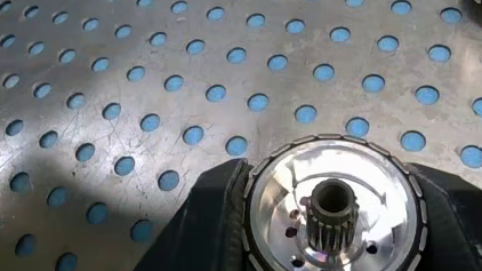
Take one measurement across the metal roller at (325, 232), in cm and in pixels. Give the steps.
Physical size: about 3.4 cm
Edge pixels: (246, 232), (425, 232)
Apparent size = 425 - 246 = 179 px
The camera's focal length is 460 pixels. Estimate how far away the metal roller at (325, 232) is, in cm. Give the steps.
Depth = focal length * physical size / apparent size = 460 * 3.4 / 179 = 8.7 cm
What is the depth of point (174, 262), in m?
0.067
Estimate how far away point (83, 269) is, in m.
0.118
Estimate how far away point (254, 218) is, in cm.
8.9
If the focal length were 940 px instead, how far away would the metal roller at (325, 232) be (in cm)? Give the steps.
Depth = focal length * physical size / apparent size = 940 * 3.4 / 179 = 17.9 cm
